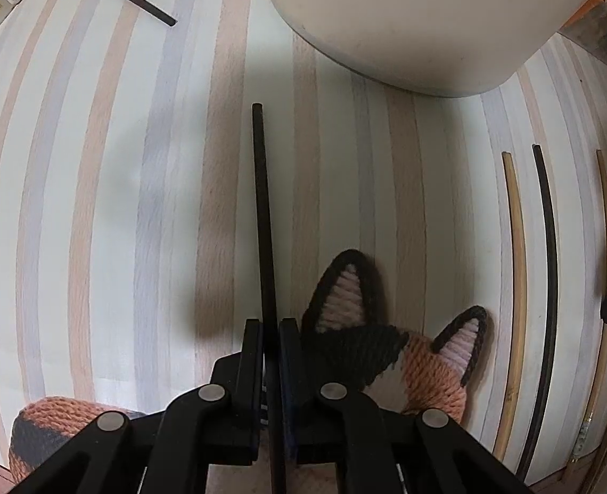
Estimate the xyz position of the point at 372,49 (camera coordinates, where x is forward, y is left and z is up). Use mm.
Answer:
(112, -30, 79)

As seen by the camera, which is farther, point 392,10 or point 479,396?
point 479,396

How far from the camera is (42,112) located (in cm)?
11.8

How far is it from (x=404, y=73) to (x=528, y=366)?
15.3 cm

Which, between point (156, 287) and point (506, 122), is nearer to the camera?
point (156, 287)

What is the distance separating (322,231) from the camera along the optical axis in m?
0.126

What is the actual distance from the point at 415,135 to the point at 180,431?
139 mm

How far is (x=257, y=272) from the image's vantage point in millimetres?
123

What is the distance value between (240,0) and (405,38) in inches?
3.61

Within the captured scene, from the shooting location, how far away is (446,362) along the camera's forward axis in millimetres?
126

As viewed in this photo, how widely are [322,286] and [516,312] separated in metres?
0.099

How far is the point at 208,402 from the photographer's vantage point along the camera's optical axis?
0.224ft

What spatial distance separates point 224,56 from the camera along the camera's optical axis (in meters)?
0.129

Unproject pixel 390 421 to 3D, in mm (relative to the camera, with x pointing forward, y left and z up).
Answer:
(72, -23, -43)

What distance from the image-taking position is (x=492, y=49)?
0.096m

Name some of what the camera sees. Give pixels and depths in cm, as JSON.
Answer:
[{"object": "black chopstick", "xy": [262, 211], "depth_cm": 12.4}, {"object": "striped cloth", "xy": [79, 200], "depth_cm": 11.8}, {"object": "knitted cat cushion", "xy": [371, 350], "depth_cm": 12.4}]

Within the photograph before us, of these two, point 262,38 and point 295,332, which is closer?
point 295,332

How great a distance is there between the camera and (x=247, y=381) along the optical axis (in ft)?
0.259
